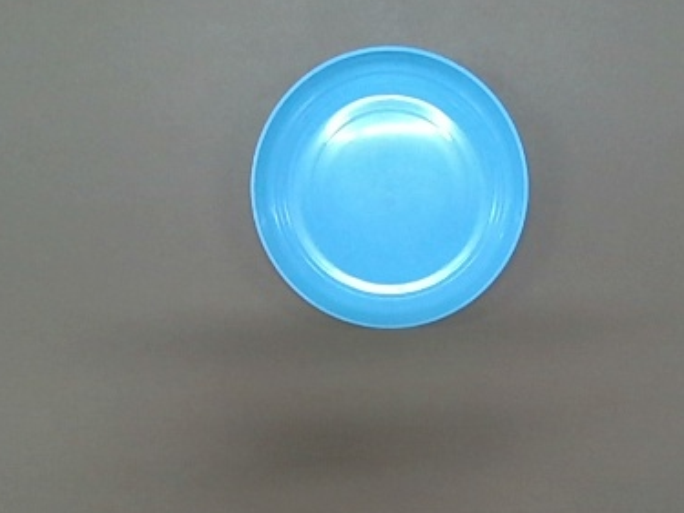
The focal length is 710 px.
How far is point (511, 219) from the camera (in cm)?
51.3
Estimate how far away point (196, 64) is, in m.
0.507
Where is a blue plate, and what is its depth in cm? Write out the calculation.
Location: (389, 163)
Opposite edges: (390, 48), (390, 327)
Apparent span = 327 - 48 = 279 px
Physical span ≈ 19.7 cm
Distance = focal length * physical span / apparent span = 710 * 19.7 / 279 = 50.1 cm
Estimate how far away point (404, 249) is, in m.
0.531
